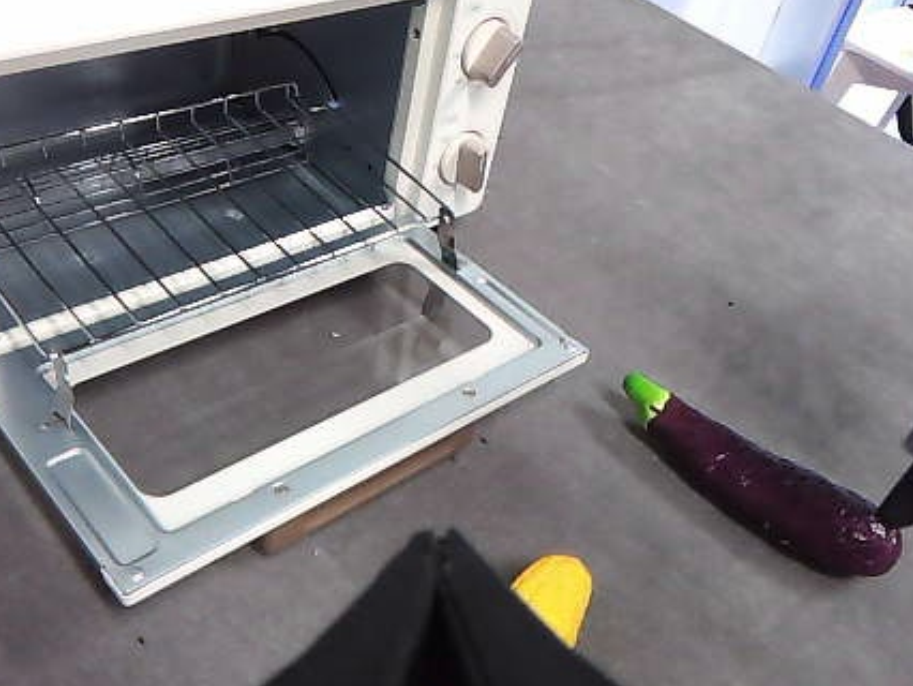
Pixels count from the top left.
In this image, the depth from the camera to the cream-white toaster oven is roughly 647 mm.
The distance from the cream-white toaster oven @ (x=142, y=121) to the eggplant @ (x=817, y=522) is 484 mm.
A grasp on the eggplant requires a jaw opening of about 42 mm.
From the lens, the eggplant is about 516 mm away.
